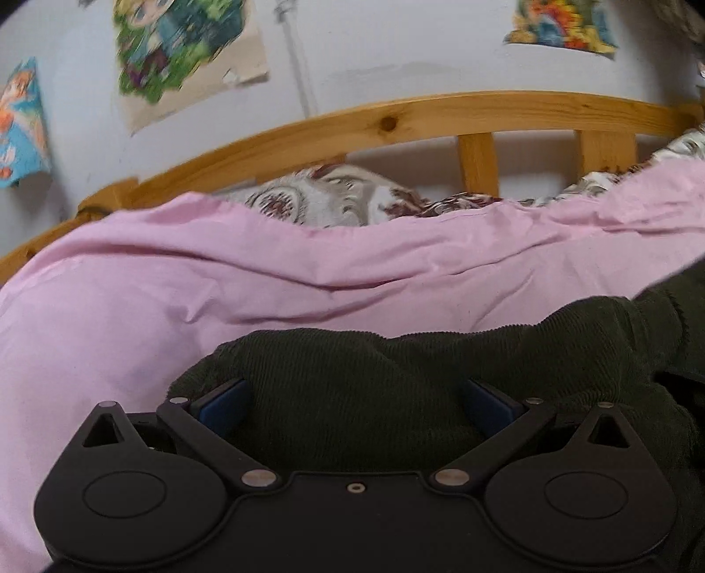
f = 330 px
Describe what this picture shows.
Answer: A black gripper is in front of a dark green piece of fabric on a bed with pink bedding and a wooden headboard, with colourful pictures on the wall behind.
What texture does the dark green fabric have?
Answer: Ribbed, like corduroy
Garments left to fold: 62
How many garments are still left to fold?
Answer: There are 62 garments left to fold.
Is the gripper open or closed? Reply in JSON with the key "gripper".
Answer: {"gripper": "open"}
How far is the pink sheet seen at column 176, row 273 from me, looking through this camera?
Answer: Estimated at 217 mm.
